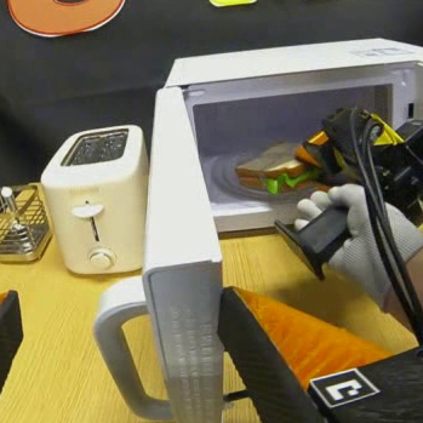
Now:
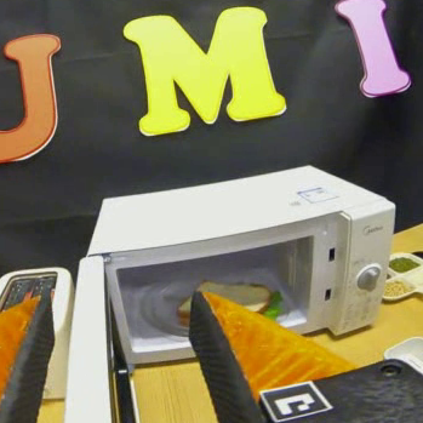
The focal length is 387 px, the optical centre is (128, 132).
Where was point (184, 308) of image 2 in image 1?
[258, 171]
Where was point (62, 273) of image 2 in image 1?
[133, 129]
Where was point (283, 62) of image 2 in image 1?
out of view
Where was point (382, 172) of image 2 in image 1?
out of view
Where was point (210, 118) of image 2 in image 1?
out of view
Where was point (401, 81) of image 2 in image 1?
out of view
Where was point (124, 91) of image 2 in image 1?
out of view
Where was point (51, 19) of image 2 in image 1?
out of view
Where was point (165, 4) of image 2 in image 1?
out of view
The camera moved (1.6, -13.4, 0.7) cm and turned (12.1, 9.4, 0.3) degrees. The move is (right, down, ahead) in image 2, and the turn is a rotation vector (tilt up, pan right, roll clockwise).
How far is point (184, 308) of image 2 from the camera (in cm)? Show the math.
In image 1: (258, 171)
Lens distortion: too large to triangulate
Depth by eye ≈ 56.7 cm
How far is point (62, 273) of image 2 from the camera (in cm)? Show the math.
In image 1: (133, 129)
Lens distortion: too large to triangulate
Depth by eye ≈ 56.0 cm
